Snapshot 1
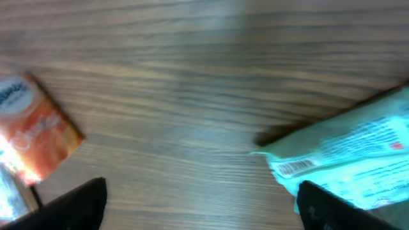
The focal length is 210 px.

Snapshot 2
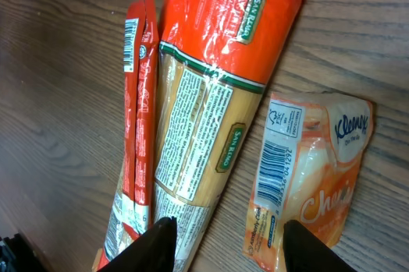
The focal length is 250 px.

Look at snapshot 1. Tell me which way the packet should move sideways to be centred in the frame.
Right.
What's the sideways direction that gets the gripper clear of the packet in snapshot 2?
Left.
